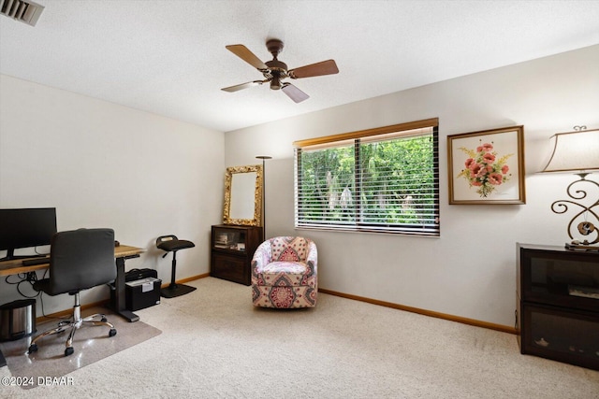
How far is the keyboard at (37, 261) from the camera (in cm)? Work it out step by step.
Edges: (22, 263), (49, 259)
Real span ≈ 24.7 cm
Span in pixels = √((49 − 22)² + (263 − 259)²) = 27 px
Focal length ≈ 270 px
Depth = focal length × real span ÷ span in pixels = 270 × 24.7 ÷ 27 = 247.0 cm
